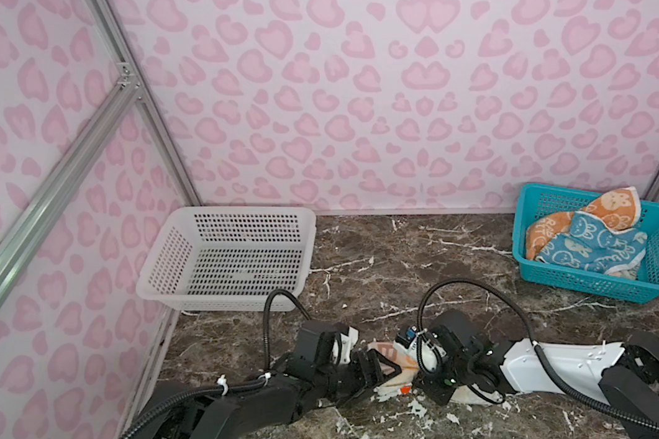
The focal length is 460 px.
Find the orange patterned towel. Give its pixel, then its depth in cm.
(616, 209), 109.3 cm
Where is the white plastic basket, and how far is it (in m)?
(196, 258), 1.127 m
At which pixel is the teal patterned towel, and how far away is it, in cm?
(588, 243), 111.0 cm
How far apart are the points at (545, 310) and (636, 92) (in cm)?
51.6
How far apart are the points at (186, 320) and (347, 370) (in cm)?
44.3
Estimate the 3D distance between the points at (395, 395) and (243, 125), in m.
0.686
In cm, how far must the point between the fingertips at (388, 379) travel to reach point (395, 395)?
4.1
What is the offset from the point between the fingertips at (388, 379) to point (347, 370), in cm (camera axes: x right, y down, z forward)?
-7.0, -3.8, -8.3
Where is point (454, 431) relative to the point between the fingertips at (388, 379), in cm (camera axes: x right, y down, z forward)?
12.5, 9.1, -2.6
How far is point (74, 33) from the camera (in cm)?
80.7
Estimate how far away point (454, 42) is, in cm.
93.2
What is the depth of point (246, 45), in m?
0.928
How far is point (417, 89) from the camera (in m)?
1.005
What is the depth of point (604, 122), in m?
1.068
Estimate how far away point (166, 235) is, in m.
1.064
